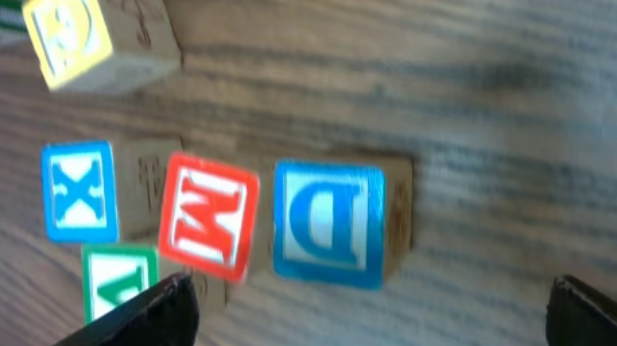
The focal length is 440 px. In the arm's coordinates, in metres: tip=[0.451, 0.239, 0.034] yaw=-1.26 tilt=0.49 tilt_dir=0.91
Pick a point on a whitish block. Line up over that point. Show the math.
Whitish block: pixel (101, 174)
Going straight down, the gripper lands at: (381, 282)
Error right in the image ≈ -0.088 m
Error up in the image ≈ 0.022 m
Image right, in the arm's axes = (cos(yaw), sin(yaw)) = (cos(-1.26), sin(-1.26)) = (0.306, -0.952)
Image up, in the arm's axes = (-sin(yaw), cos(yaw)) = (0.952, 0.306)
Move = error right × image right + error up × image up = -0.088 × (0.306, -0.952) + 0.022 × (0.952, 0.306) = (-0.006, 0.091) m
Target = tip + move = (0.451, 0.239) + (-0.006, 0.091) = (0.445, 0.330) m
Length of the move = √((-0.006)² + 0.091²) = 0.091 m
Lined up before the move (within 0.02 m)? 0.091 ≥ 0.02, so no
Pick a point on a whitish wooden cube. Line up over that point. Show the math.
Whitish wooden cube: pixel (96, 16)
Going straight down, the gripper lands at: (381, 282)
Error right in the image ≈ -0.090 m
Error up in the image ≈ 0.069 m
Image right, in the arm's axes = (cos(yaw), sin(yaw)) = (cos(-1.26), sin(-1.26)) = (0.306, -0.952)
Image up, in the arm's axes = (-sin(yaw), cos(yaw)) = (0.952, 0.306)
Move = error right × image right + error up × image up = -0.090 × (0.306, -0.952) + 0.069 × (0.952, 0.306) = (0.038, 0.107) m
Target = tip + move = (0.451, 0.239) + (0.038, 0.107) = (0.489, 0.346) m
Length of the move = √(0.038² + 0.107²) = 0.114 m
Lined up before the move (within 0.02 m)? 0.114 ≥ 0.02, so no
